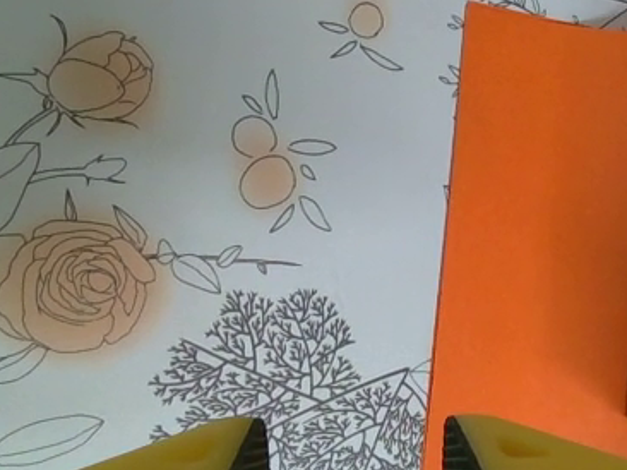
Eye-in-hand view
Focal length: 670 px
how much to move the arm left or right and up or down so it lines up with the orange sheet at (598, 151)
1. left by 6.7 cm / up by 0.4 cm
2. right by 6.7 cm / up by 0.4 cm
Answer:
2.
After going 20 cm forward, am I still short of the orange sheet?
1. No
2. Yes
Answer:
1.
